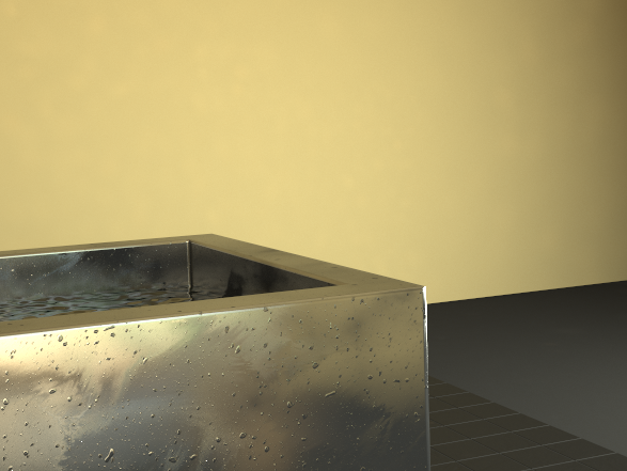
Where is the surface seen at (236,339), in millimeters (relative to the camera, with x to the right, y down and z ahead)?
(-114, 154, 1402)

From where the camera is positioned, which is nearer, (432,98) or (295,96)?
(295,96)

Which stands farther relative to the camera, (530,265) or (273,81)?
(530,265)

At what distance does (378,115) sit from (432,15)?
0.65 meters

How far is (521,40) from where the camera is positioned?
561 centimetres

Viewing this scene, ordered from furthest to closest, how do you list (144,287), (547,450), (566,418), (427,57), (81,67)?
(427,57) → (81,67) → (566,418) → (547,450) → (144,287)

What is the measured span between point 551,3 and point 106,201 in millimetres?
2878

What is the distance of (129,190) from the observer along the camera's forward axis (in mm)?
4714

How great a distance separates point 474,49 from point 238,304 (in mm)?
4354

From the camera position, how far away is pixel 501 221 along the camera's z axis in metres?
5.66

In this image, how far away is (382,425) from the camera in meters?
1.52

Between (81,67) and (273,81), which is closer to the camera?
(81,67)

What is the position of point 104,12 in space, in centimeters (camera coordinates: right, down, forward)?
(-103, -110, 459)

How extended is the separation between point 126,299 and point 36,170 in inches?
99.7

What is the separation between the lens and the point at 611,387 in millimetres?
3673

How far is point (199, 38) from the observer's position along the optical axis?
4803 mm

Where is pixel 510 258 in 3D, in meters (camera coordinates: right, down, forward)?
(1.15, 0.14, 5.71)

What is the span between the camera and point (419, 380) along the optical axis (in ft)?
5.05

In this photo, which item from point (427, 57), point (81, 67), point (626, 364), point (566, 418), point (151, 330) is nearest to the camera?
point (151, 330)

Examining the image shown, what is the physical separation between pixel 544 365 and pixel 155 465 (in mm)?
2911

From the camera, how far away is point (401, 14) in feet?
17.3

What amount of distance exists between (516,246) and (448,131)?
0.82 meters

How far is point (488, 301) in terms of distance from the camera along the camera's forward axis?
551 centimetres
